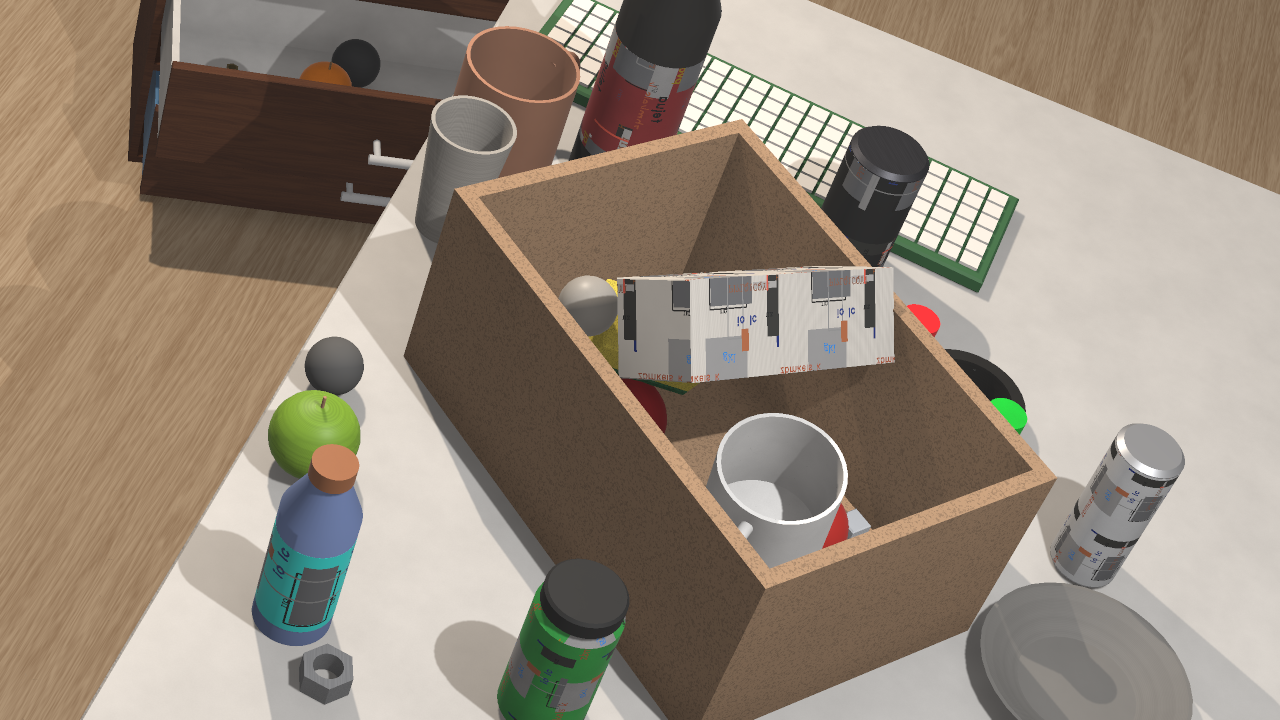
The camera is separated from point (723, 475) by 177 cm.
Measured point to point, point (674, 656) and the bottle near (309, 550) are 26 cm apart.
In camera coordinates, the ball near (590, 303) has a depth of 176 cm.
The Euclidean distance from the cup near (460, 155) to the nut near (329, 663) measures 43 cm.
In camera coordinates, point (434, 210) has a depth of 195 cm.
